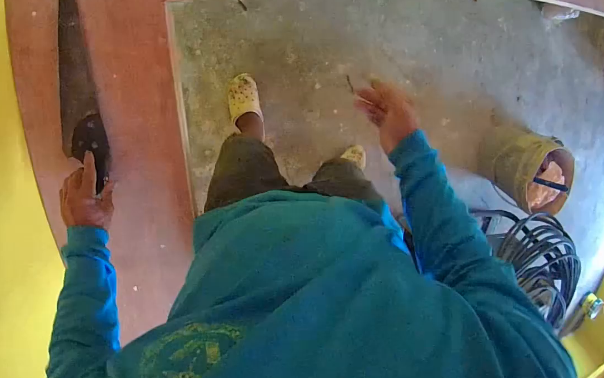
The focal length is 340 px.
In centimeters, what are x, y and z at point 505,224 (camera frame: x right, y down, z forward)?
(100.2, 19.7, 145.0)

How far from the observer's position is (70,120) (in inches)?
17.90

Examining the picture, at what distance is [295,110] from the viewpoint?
4.082ft

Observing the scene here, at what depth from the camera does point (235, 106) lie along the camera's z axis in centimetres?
117.2

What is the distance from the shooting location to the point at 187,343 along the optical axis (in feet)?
0.76

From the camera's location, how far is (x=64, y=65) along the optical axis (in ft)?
1.39

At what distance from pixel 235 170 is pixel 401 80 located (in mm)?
879

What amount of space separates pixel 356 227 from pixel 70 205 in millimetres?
412

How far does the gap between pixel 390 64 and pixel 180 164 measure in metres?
0.97

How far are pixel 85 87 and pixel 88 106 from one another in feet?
0.11

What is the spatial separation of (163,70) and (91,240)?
28.3 centimetres

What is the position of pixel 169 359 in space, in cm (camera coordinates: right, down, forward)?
(-8.8, 12.6, 21.3)

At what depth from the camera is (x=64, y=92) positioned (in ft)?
1.44

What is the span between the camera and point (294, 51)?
1177mm

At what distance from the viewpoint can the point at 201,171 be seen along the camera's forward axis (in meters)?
1.28

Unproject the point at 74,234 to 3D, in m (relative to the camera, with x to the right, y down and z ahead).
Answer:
(-0.330, 0.077, 0.423)

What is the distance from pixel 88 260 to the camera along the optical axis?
42.3cm
